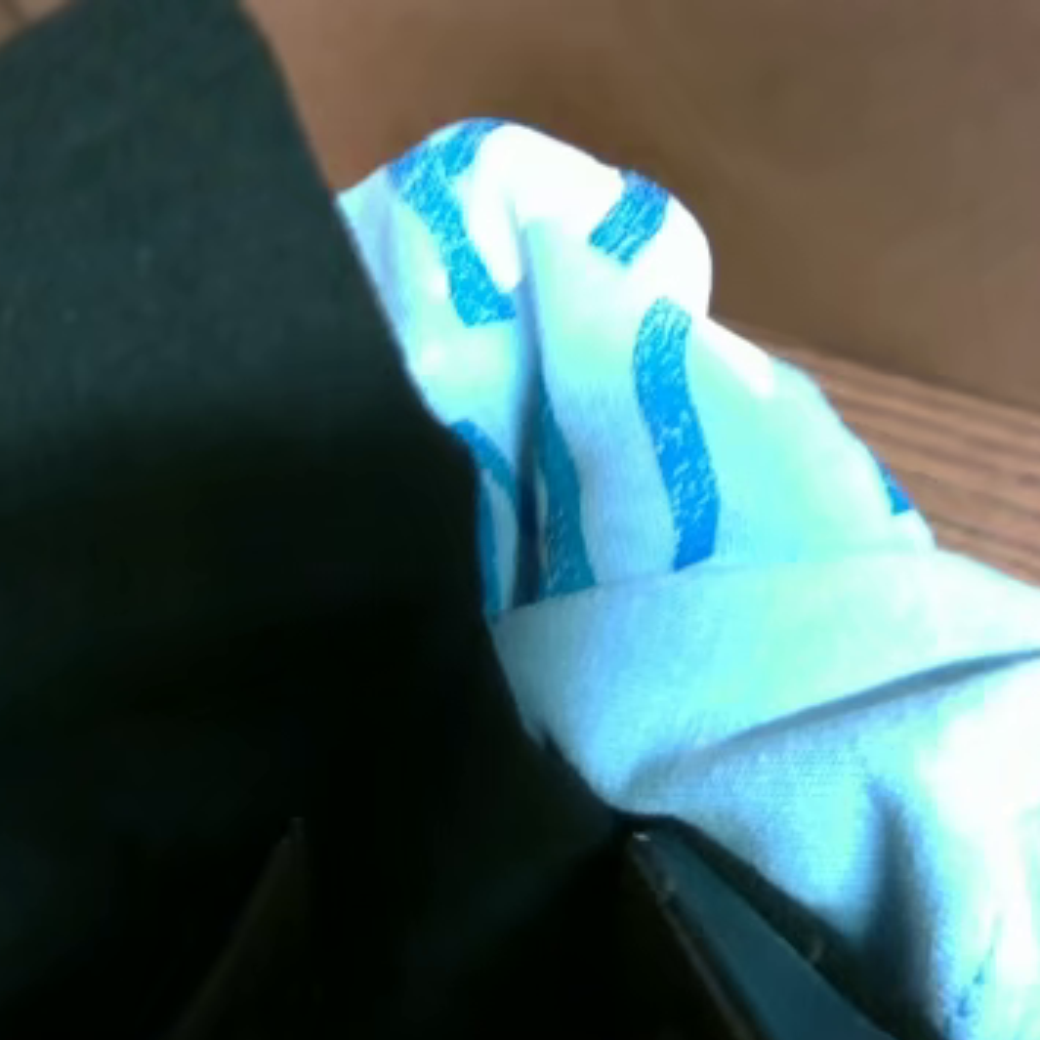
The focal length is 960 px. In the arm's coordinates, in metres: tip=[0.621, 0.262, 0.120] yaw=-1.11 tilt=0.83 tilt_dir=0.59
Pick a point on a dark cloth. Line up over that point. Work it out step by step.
Dark cloth: pixel (106, 385)
Spot straight below the gripper: (461, 866)
Offset right in the picture ≈ -0.034 m
Offset up in the picture ≈ 0.046 m
Picture right, in the arm's axes = (cos(yaw), sin(yaw)) = (cos(-1.11), sin(-1.11)) = (0.445, -0.896)
Picture up, in the arm's axes = (-sin(yaw), cos(yaw)) = (0.896, 0.445)
Move = offset right · picture right + offset up · picture up = -0.034 · (0.445, -0.896) + 0.046 · (0.896, 0.445) = (0.026, 0.051) m
Target = tip + move = (0.621, 0.262) + (0.026, 0.051) = (0.647, 0.313) m
Length of the move = √(0.026² + 0.051²) = 0.057 m
Lined up before moving (within 0.02 m)? 0.057 ≥ 0.02, so no
